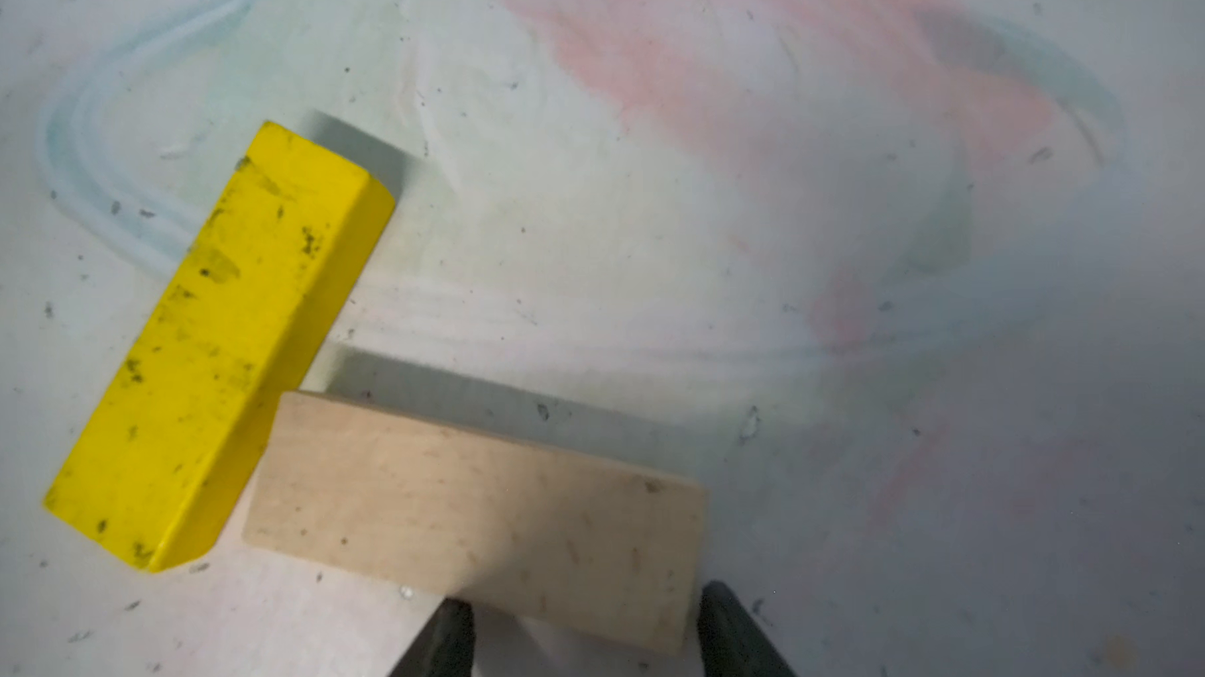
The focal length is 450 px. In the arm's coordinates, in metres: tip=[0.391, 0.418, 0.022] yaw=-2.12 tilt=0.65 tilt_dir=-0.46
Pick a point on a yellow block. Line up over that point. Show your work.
Yellow block: pixel (221, 350)
Spot straight below the gripper: (575, 602)
Offset right in the image ≈ -0.078 m
Offset up in the image ≈ 0.049 m
Image right, in the arm's axes = (cos(yaw), sin(yaw)) = (cos(-2.12), sin(-2.12)) = (-0.522, -0.853)
Image up, in the arm's axes = (-sin(yaw), cos(yaw)) = (0.853, -0.522)
Move = offset right × image right + offset up × image up = -0.078 × (-0.522, -0.853) + 0.049 × (0.853, -0.522) = (0.083, 0.041) m
Target = tip + move = (0.391, 0.418) + (0.083, 0.041) = (0.474, 0.459) m
Distance to move = √(0.083² + 0.041²) = 0.093 m
Lined up already (within 0.02 m)? 0.093 ≥ 0.02, so no
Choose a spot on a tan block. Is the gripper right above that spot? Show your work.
Tan block: pixel (476, 509)
Spot straight below the gripper: (575, 602)
Offset right in the image ≈ -0.019 m
Offset up in the image ≈ 0.019 m
Image right, in the arm's axes = (cos(yaw), sin(yaw)) = (cos(-2.12), sin(-2.12)) = (-0.522, -0.853)
Image up, in the arm's axes = (-sin(yaw), cos(yaw)) = (0.853, -0.522)
Move = offset right × image right + offset up × image up = -0.019 × (-0.522, -0.853) + 0.019 × (0.853, -0.522) = (0.026, 0.006) m
Target = tip + move = (0.391, 0.418) + (0.026, 0.006) = (0.417, 0.424) m
Distance to move = √(0.026² + 0.006²) = 0.027 m
Lined up (within 0.02 m)? 0.027 ≥ 0.02, so no
